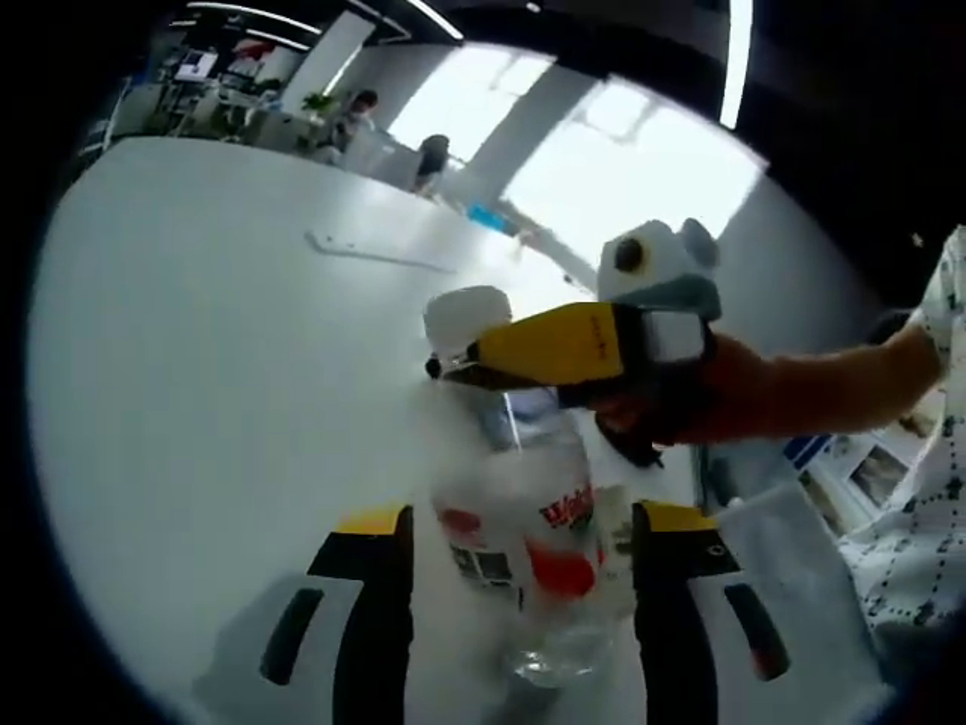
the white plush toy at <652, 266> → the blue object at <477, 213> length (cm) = 189
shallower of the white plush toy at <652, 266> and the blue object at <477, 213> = white plush toy
